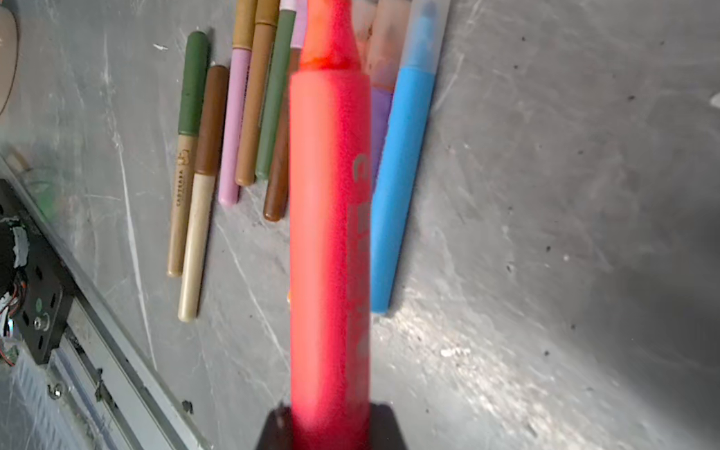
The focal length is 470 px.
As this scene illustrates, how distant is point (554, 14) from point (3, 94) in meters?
0.534

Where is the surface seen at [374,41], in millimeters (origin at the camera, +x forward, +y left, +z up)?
(190, -6, 73)

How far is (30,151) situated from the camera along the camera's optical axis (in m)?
0.420

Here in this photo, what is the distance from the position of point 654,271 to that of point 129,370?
11.78 inches

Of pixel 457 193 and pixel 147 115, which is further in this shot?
pixel 147 115

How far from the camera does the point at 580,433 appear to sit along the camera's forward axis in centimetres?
16.2

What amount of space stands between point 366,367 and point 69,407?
348mm

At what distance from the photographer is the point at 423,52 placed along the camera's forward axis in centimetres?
18.0

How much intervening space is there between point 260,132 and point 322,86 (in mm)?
168

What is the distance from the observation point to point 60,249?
37.5 cm

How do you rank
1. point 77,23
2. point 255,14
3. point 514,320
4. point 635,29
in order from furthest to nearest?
1. point 77,23
2. point 255,14
3. point 514,320
4. point 635,29

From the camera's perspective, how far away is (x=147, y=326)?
11.78 inches

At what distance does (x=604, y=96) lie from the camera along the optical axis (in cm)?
15.5

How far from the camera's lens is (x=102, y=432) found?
1.041 ft

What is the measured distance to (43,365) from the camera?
0.371 m

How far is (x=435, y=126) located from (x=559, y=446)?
112 millimetres

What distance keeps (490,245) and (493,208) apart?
13mm

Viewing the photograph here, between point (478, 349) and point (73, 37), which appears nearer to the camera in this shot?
point (478, 349)

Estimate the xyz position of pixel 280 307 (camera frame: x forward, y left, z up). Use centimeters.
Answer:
(23.5, 3.9, -3.6)

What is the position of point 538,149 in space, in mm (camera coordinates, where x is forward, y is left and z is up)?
(167, -62, 26)

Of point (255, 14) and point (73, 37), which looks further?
point (73, 37)

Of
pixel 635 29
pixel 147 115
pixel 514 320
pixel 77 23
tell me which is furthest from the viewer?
pixel 77 23

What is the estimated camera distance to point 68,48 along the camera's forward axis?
15.05 inches
